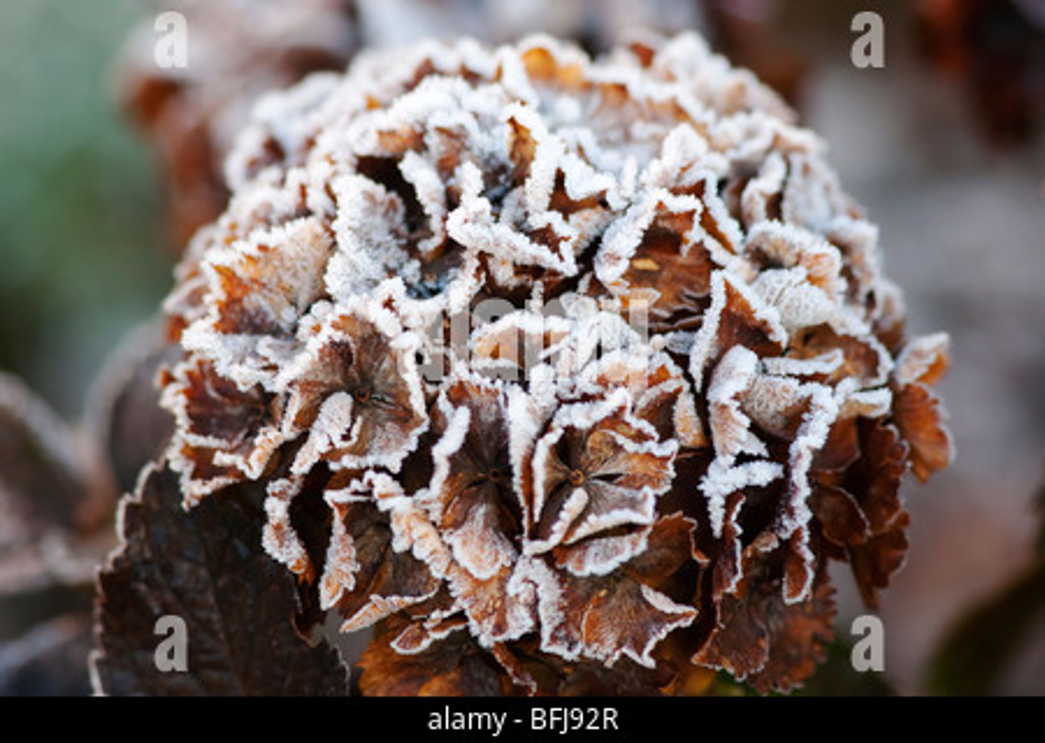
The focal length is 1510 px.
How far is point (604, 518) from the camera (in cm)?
25.6
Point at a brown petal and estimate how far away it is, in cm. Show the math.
Pixel: (430, 669)
Opposite edges: (361, 667), (505, 674)
Size in the image = sqrt((505 - 361)^2 + (674 - 667)^2) = 144 px
Actual size: about 2.7 cm
Distance from the camera = focal length * actual size / size in the image = 1510 * 2.7 / 144 = 28.3 cm
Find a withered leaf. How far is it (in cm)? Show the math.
Pixel: (205, 600)
Opposite edges: (121, 532), (340, 695)
Size in the image = sqrt((340 - 121)^2 + (695 - 532)^2) = 273 px
Actual size: about 5.4 cm
Distance from the camera = focal length * actual size / size in the image = 1510 * 5.4 / 273 = 29.9 cm
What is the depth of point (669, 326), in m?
0.274
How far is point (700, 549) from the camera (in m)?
0.271
